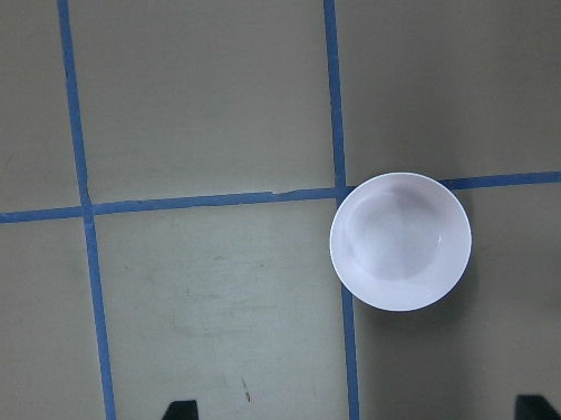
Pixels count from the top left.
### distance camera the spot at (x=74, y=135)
roughly 49.4 cm

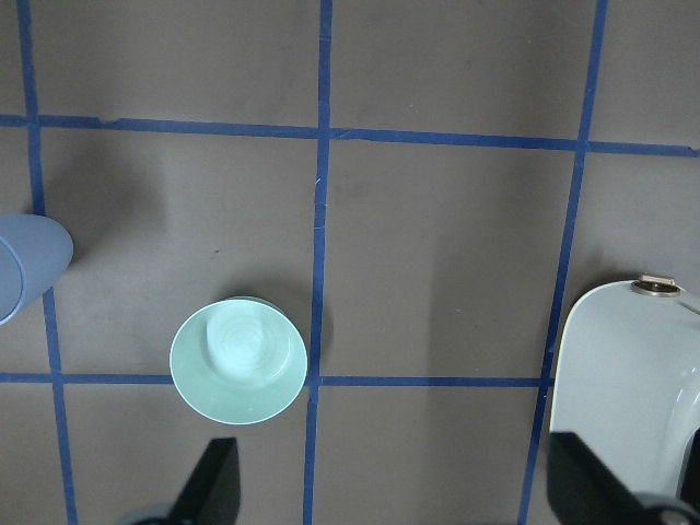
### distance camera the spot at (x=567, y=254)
roughly 48.9 cm

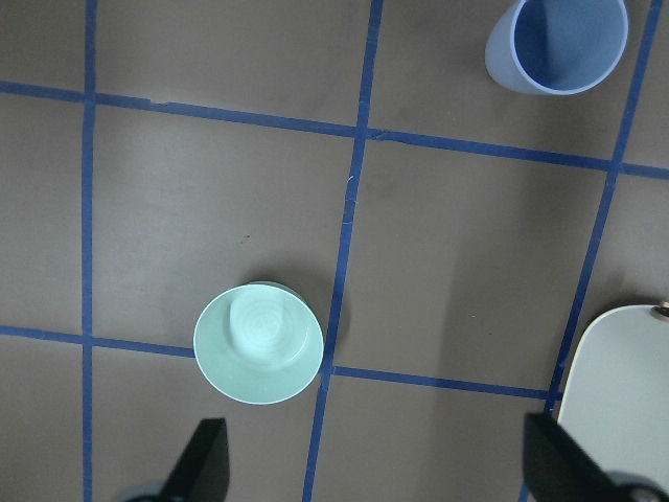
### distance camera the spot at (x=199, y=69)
roughly 42.6 cm

